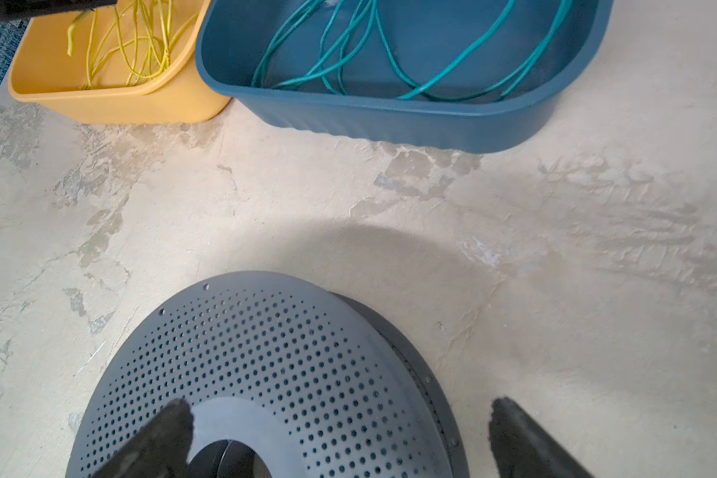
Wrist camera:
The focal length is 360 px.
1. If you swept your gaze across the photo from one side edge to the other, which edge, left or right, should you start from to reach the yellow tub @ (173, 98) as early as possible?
left
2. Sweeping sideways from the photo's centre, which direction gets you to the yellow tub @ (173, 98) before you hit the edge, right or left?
left
